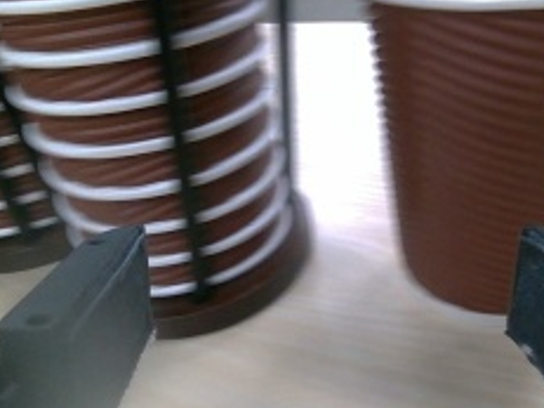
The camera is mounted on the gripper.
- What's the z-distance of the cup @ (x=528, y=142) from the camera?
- 13.5 cm, roughly.
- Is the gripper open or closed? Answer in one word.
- Open
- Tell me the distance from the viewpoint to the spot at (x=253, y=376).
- It's roughly 16.8 cm from the lens.
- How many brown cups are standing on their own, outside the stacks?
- There is one brown cup standing on its own.
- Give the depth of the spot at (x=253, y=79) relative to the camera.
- 17.0 cm.
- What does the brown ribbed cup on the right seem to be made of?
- It seems to be made of paper or card.
